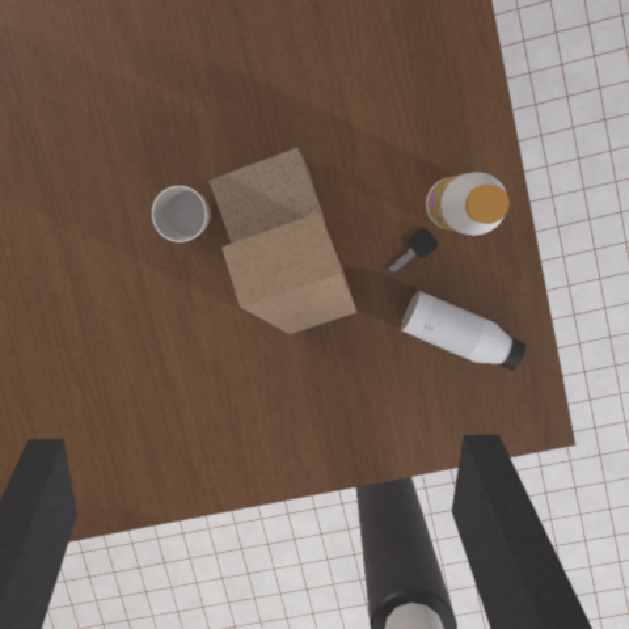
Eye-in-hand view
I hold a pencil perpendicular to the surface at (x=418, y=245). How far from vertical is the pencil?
Approx. 1°.
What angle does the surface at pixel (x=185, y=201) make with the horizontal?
Approx. 0°.
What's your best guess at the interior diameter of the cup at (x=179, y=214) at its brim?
Approx. 50 millimeters.
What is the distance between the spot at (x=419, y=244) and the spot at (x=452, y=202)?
Approx. 122 millimeters.
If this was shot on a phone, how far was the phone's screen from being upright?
Approx. 81°.
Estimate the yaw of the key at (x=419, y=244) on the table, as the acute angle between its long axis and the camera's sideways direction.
Approx. 40°.
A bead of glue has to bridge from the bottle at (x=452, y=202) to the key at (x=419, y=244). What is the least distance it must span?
Approx. 9 millimeters.
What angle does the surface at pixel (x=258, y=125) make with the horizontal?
Approx. 0°.
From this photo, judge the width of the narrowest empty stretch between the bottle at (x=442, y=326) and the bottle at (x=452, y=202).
Approx. 63 millimeters.
